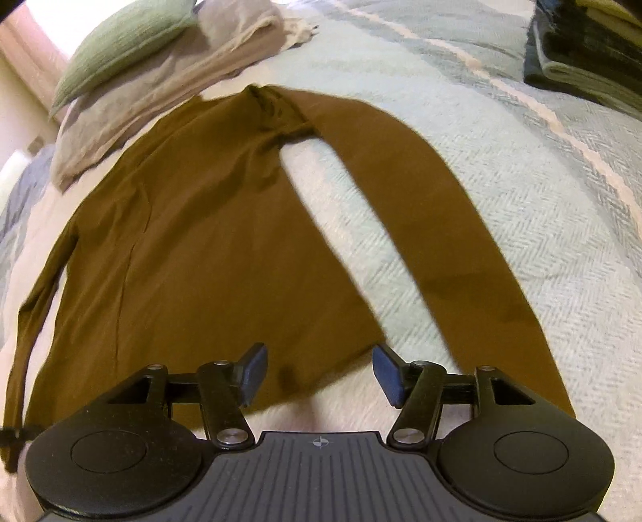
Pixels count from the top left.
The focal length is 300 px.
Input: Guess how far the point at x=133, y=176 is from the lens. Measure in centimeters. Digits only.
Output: 39.3
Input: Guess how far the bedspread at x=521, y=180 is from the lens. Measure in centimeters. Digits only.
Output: 20.2
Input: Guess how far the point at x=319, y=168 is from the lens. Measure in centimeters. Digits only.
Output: 27.9
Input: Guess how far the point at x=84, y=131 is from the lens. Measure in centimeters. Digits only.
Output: 51.7
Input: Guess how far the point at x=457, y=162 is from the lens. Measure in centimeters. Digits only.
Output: 23.3
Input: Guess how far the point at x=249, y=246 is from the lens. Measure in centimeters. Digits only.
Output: 26.1
